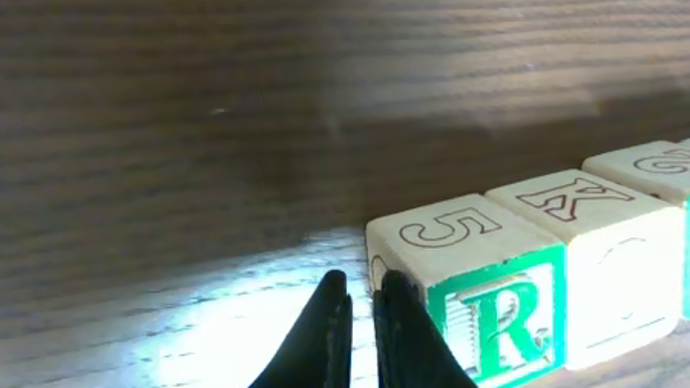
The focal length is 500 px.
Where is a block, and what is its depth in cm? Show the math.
Pixel: (617, 224)
Opposite edges: (569, 171), (649, 343)
Size in the image = √((649 − 569)² + (343 − 171)²) = 190 px
True size ≈ 3.9 cm
Depth = focal length × true size / size in the image = 500 × 3.9 / 190 = 10.3 cm
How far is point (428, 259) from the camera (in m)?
0.091
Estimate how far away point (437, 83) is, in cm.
10.9
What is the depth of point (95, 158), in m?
0.089
